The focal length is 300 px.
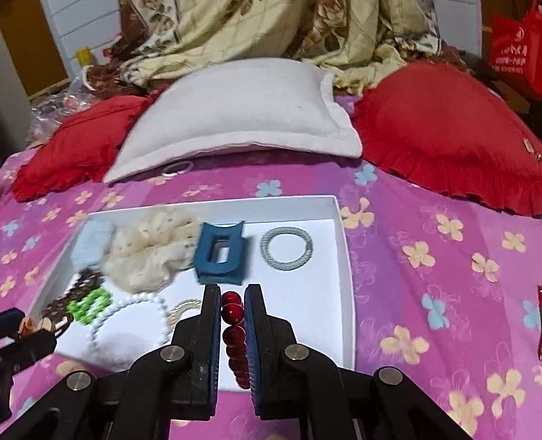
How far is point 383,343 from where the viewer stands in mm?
233

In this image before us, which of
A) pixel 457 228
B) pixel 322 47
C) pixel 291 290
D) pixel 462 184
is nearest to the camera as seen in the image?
pixel 291 290

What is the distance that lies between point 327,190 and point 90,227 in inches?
12.36

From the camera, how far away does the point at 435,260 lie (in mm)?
286

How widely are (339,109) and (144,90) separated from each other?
2.111 ft

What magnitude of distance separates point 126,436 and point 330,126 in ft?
1.390

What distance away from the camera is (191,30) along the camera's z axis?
0.811m

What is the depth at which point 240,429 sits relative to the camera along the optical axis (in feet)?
0.634

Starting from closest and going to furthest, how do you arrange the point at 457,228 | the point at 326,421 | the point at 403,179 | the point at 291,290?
the point at 326,421 < the point at 291,290 < the point at 457,228 < the point at 403,179

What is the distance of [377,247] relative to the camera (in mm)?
309

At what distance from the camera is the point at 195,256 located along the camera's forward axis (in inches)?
11.50

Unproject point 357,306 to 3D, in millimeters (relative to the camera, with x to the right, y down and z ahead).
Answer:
(81, 79, 264)

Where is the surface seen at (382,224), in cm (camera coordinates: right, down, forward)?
(12.7, 0.5, 32.6)

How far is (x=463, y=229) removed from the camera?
309 mm

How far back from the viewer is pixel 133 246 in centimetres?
31.1

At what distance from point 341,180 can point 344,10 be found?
0.679 m

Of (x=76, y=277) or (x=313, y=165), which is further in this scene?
(x=313, y=165)

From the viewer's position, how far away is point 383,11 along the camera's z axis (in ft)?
2.429

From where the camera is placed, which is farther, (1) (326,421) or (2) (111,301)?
(2) (111,301)

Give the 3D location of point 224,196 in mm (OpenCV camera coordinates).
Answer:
(-64, -32, 416)

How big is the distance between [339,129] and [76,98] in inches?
36.04

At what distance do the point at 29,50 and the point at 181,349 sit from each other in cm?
160.6

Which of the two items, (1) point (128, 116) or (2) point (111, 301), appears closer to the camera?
(2) point (111, 301)
